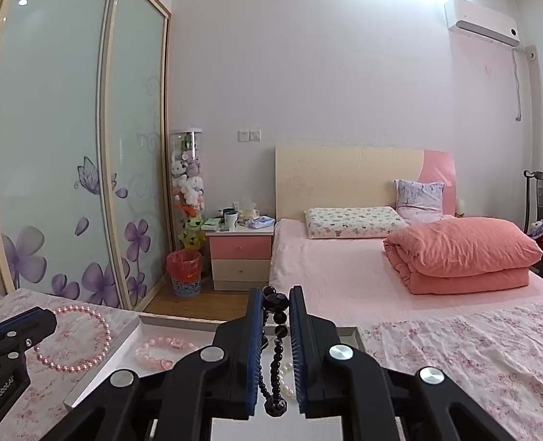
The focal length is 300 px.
If I'm looking through this camera, how far away is the spot at pixel column 476, row 333?
around 14.2 in
If I'm looking through this camera, how far away is the spot at pixel column 475, row 322?
around 15.5 in
If I'm looking through this camera, how far away is the spot at pixel column 168, row 59?
around 82.4 in
If I'm looking through this camera, how far away is the spot at pixel column 59, row 288?
around 41.8 in
